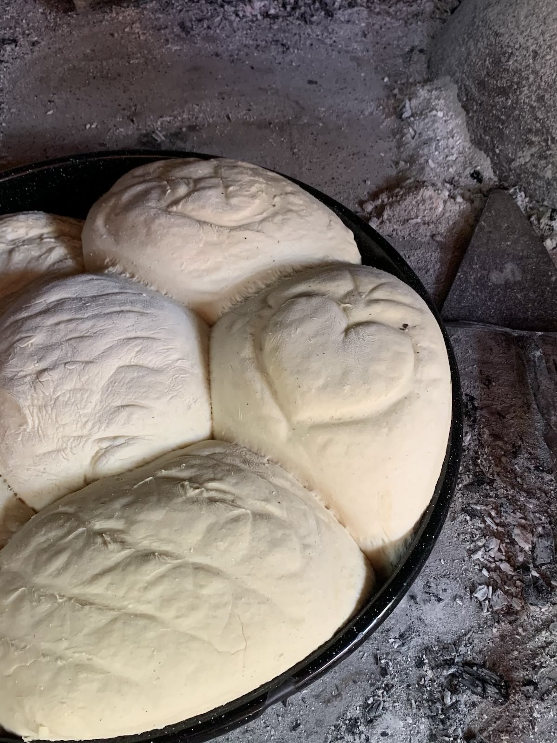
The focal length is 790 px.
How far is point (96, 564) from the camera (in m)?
0.379
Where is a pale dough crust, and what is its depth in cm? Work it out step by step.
Location: (340, 394)
Endpoints: (275, 285), (415, 522)
Size in pixels = √((415 - 275)² + (522 - 285)²) = 275 px
Physical size ≈ 15.1 cm
Depth = focal length × physical size / size in pixels = 790 × 15.1 / 275 = 43.4 cm
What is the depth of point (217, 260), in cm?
47.1
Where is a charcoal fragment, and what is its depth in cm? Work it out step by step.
Location: (482, 681)
Endpoints: (455, 667), (508, 694)
Size in pixels = √((508 - 455)² + (694 - 667)²) = 59 px
Physical size ≈ 3.9 cm
Depth = focal length × physical size / size in pixels = 790 × 3.9 / 59 = 52.2 cm
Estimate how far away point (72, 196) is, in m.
0.585
